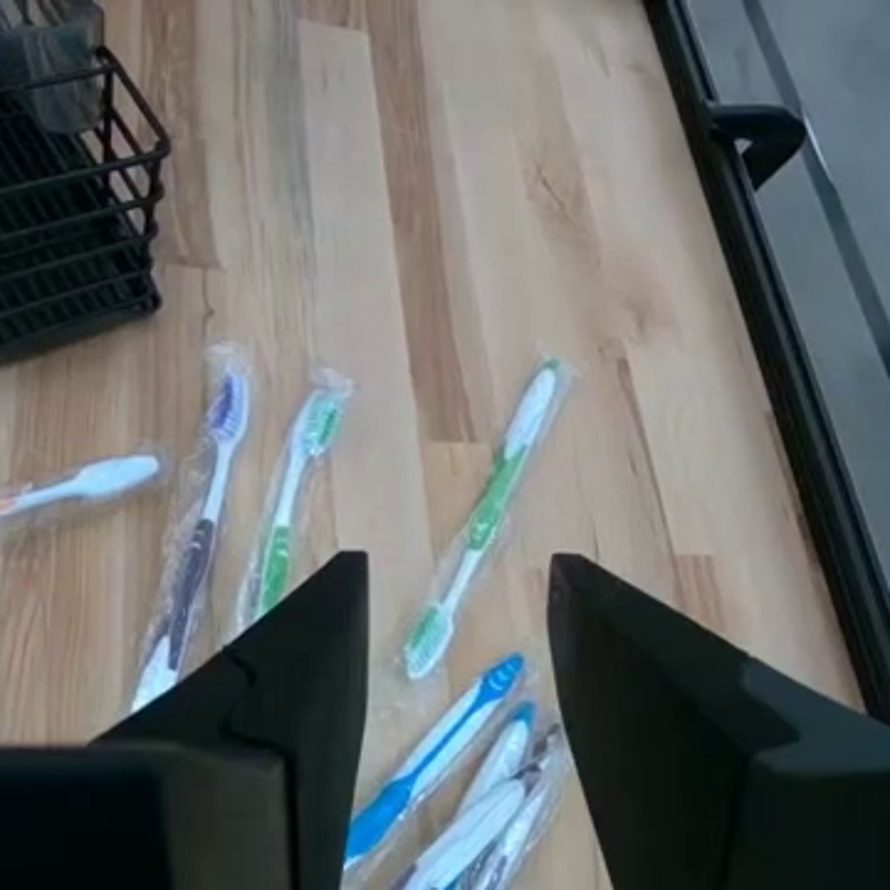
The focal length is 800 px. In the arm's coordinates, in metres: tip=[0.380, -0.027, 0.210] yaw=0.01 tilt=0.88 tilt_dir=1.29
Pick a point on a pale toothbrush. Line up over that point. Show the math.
Pale toothbrush: pixel (231, 404)
Going straight down, the gripper lands at: (219, 751)
Offset right in the image ~ -0.010 m
Offset up in the image ~ 0.139 m
Image right, in the arm's axes = (cos(yaw), sin(yaw)) = (cos(0.01), sin(0.01)) = (1.000, 0.010)
Image up, in the arm's axes = (-sin(yaw), cos(yaw)) = (-0.010, 1.000)
Move = offset right * image right + offset up * image up = -0.010 * (1.000, 0.010) + 0.139 * (-0.010, 1.000) = (-0.011, 0.139) m
New position = tip + move = (0.380, -0.027) + (-0.011, 0.139) = (0.369, 0.112) m
Length of the move = sqrt((-0.011)**2 + 0.139**2) = 0.139 m
Lined up to begin with (within 0.02 m)? 0.139 >= 0.02, so no
